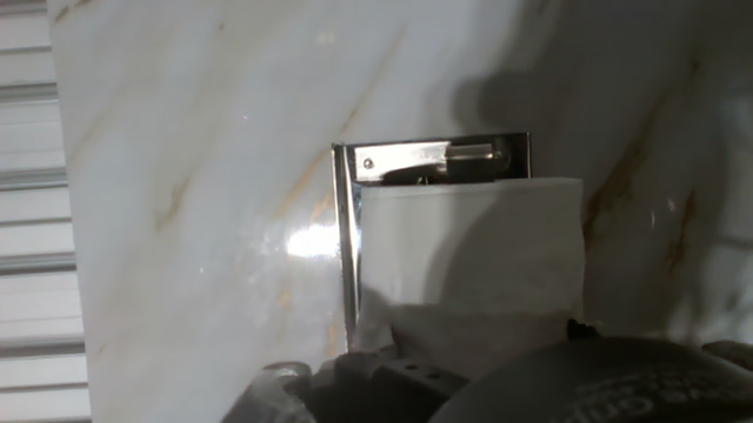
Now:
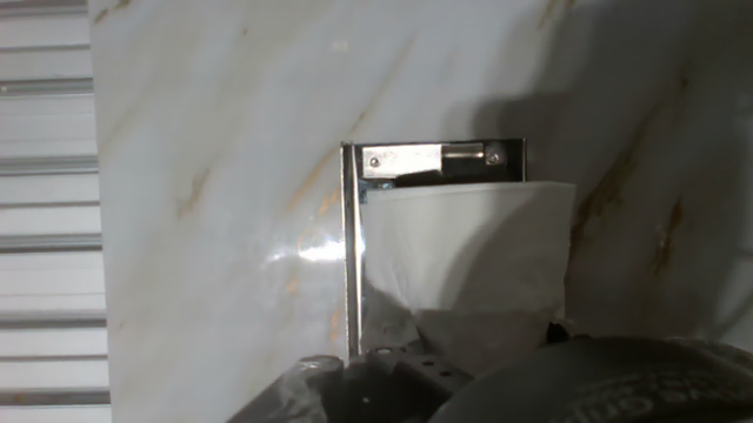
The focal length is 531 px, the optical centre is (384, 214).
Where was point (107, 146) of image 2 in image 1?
[76, 156]
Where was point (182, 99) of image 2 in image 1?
[157, 102]
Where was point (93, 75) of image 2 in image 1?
[56, 80]
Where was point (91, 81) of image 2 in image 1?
[55, 86]
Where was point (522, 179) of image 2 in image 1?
[528, 175]
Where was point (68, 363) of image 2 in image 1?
[48, 391]
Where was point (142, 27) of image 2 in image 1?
[110, 25]
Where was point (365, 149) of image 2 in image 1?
[357, 150]
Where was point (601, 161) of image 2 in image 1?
[610, 153]
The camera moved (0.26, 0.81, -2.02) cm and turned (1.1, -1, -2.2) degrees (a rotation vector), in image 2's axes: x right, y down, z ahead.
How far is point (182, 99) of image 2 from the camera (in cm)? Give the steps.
In image 1: (157, 102)
Lens distortion: small
Without the rotation = (157, 102) rotated by (-1.1, 1, 2.2) degrees = (173, 105)
Parallax in x = 173 − 182 = -9 px, too small to triangulate
Depth by eye ≈ 30.4 cm
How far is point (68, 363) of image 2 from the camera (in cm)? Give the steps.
In image 1: (48, 391)
Lens distortion: small
Without the rotation = (48, 391) rotated by (-1.1, 1, 2.2) degrees = (52, 388)
Parallax in y = 388 − 363 = 25 px
Pixels from centre = 388 − 214 = 174 px
Depth = (focal length × move down − pixels from centre × move ahead) / parallax = (531 × 0.81 − 174 × (-2.02)) / 25 = (430.11 − (-351.48)) / 25 = 781.59 / 25 = 31.3 cm
